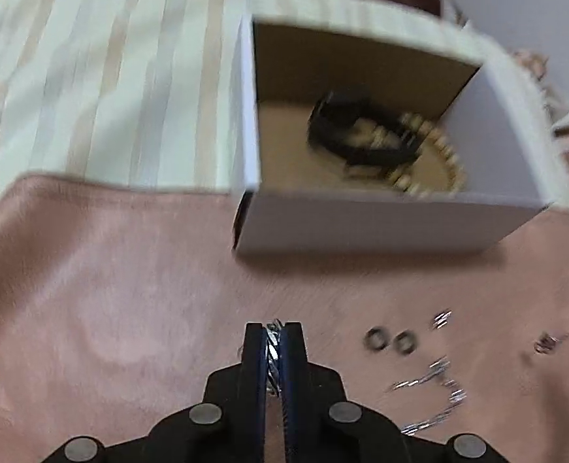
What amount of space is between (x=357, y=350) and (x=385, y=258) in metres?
0.061

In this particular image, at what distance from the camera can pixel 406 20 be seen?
1.206 feet

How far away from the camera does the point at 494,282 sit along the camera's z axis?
0.255m

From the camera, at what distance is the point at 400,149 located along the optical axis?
0.248m

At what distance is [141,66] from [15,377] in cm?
21.4

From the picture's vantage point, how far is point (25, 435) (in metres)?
0.151

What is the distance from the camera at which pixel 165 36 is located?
0.272m

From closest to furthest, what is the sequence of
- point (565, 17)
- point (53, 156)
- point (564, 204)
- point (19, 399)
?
point (19, 399)
point (53, 156)
point (564, 204)
point (565, 17)

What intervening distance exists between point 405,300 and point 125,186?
180 millimetres

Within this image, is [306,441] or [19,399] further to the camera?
[19,399]

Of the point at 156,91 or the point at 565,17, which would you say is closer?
the point at 156,91

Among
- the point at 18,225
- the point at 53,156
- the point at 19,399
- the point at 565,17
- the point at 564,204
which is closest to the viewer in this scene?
the point at 19,399

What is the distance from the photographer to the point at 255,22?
8.30 inches

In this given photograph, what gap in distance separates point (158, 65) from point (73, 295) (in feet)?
0.545

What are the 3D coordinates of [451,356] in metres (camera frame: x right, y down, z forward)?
(0.104, 0.077, 0.225)

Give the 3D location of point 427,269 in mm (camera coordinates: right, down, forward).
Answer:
(92, 25, 246)

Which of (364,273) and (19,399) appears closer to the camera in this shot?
(19,399)

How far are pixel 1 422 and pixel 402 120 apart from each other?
30.6 centimetres

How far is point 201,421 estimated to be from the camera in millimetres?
76

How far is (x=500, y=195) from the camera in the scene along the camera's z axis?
24.4 centimetres

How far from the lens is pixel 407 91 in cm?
27.3

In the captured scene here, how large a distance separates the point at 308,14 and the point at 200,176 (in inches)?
8.00

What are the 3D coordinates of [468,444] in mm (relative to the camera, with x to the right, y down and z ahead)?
(38, 43, 67)
